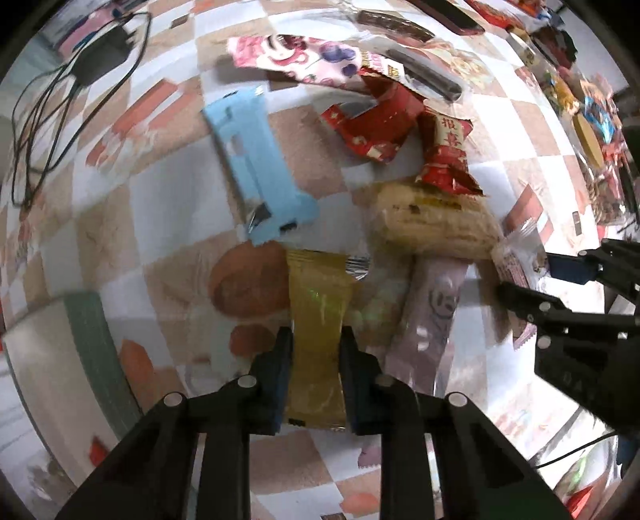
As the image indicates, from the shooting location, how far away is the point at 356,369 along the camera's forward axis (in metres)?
0.09

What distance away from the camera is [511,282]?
4.78 inches

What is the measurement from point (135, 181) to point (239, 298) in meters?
0.11

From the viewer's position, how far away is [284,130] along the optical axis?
131mm

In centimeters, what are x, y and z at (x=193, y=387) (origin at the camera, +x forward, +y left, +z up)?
(13.0, 7.6, -7.2)

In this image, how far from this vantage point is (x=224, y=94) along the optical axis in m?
0.13

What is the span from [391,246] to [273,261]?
66 mm

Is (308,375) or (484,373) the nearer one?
(308,375)

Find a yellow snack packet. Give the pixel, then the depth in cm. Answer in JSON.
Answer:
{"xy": [318, 320], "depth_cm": 11.4}

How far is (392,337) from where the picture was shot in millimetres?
129

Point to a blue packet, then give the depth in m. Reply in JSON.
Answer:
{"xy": [256, 160], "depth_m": 0.122}

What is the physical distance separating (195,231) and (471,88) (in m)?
0.25

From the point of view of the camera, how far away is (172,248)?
129 millimetres

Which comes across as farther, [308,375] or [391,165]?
[391,165]

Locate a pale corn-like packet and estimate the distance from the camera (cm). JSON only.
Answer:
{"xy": [432, 224], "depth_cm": 11.7}

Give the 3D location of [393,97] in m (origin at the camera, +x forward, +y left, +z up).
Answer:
(0.109, -0.044, 0.099)

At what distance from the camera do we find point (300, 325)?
0.376 feet

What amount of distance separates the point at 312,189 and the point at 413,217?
0.06 meters

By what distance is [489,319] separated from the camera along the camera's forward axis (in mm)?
137

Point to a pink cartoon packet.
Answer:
(296, 56)

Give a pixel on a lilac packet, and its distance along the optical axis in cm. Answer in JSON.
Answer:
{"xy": [432, 320], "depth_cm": 12.1}
